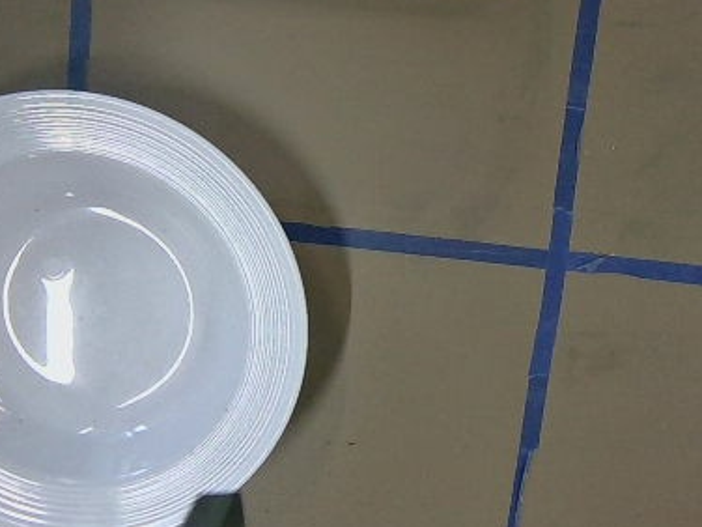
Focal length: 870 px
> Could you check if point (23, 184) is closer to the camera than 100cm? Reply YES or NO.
YES
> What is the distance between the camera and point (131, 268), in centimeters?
44.6cm
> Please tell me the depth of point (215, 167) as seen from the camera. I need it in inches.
16.0in
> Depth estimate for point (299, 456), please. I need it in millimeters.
470mm
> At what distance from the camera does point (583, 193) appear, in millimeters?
422mm
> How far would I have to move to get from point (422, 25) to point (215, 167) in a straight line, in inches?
4.7in
